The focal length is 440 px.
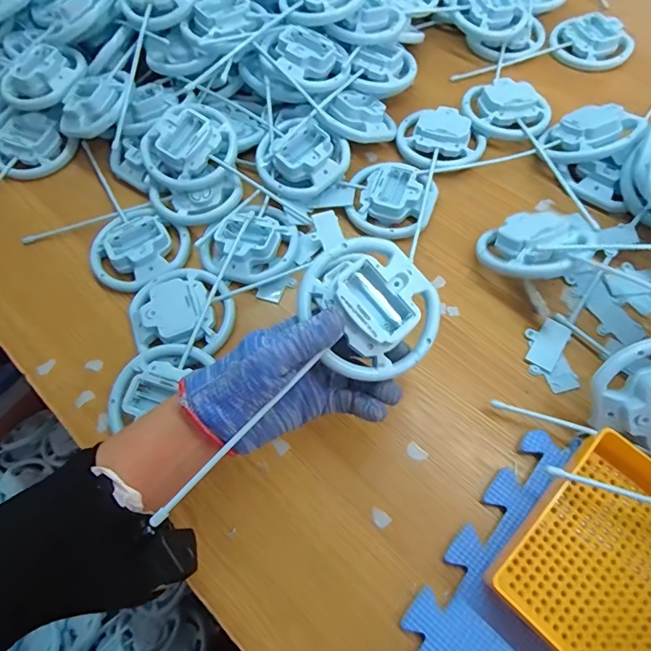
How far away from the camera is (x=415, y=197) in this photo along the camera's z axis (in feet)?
1.562

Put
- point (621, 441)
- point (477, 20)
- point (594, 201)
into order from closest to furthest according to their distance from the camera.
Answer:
point (621, 441) < point (594, 201) < point (477, 20)

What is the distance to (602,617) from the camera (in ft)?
1.006

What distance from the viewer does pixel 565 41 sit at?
2.021 ft

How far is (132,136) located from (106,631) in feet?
2.406

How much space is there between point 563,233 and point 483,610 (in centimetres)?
33.0

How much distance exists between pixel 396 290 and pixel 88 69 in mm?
527

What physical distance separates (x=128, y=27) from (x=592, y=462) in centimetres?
70.9

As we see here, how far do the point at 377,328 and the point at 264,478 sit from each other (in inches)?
6.69

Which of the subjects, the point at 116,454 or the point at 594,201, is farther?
the point at 594,201

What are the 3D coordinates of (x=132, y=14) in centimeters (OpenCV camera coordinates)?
(-24.5, -39.4, 55.4)

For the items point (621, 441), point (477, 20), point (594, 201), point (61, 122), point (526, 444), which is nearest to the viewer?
point (621, 441)

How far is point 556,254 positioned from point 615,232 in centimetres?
10.0

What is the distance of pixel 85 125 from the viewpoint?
51.5 centimetres

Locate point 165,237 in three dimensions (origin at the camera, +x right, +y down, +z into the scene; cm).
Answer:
(-17.0, -9.4, 46.5)

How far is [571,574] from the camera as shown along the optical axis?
1.039 feet

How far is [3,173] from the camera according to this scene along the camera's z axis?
0.537 meters

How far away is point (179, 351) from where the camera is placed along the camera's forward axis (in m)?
0.404

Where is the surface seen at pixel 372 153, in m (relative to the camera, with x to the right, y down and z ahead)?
(0.059, -0.213, 0.541)

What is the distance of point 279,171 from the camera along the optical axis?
1.653 feet

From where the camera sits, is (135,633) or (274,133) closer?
(274,133)

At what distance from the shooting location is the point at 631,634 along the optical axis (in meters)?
0.302
